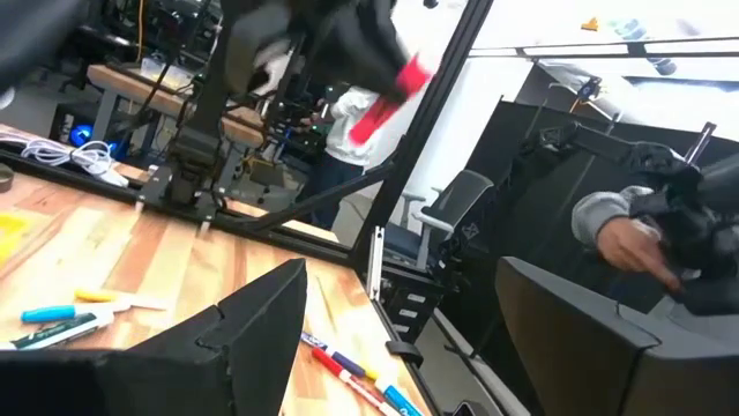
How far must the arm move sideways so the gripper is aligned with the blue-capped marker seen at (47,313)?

It's 0.314 meters left.

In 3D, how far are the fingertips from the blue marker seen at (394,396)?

Close to 0.392 meters.

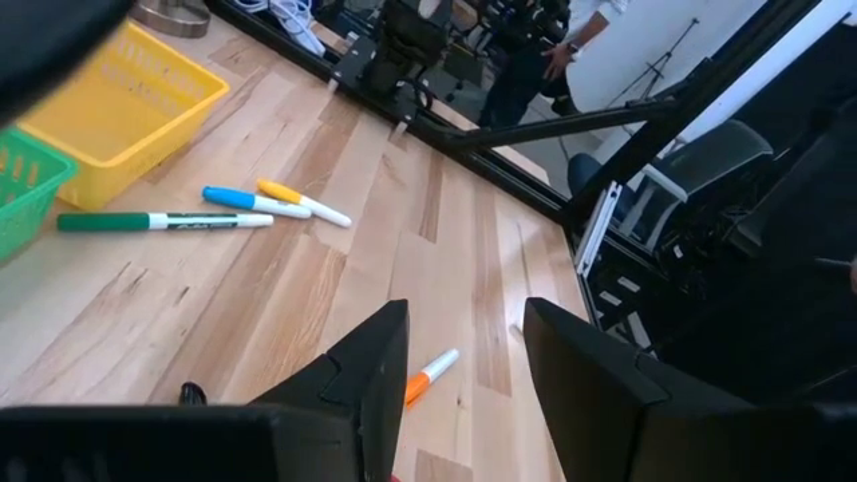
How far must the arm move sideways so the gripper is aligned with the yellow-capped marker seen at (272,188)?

It's 0.149 meters left.

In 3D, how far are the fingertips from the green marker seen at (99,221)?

Close to 0.274 meters.

